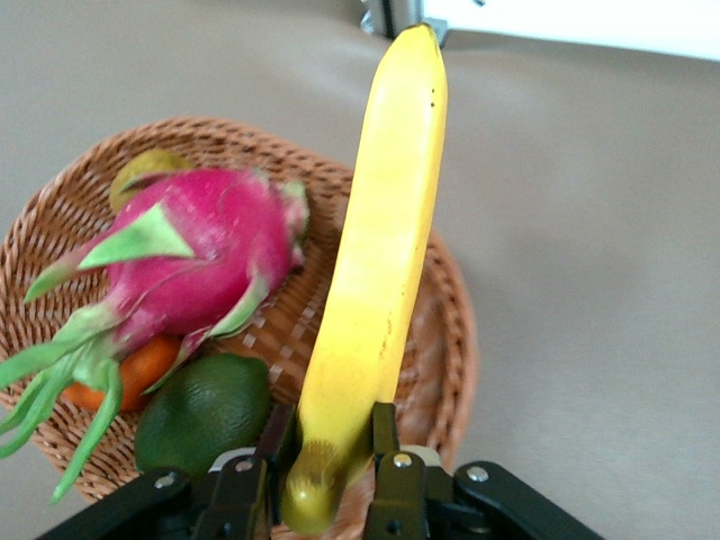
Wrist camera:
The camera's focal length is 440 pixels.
closer one (pixel (116, 443), pixel (519, 209)) ... Pixel (116, 443)
closer one (pixel (254, 380), pixel (322, 104)) ... Pixel (254, 380)
pixel (118, 447) observed depth ... 267mm
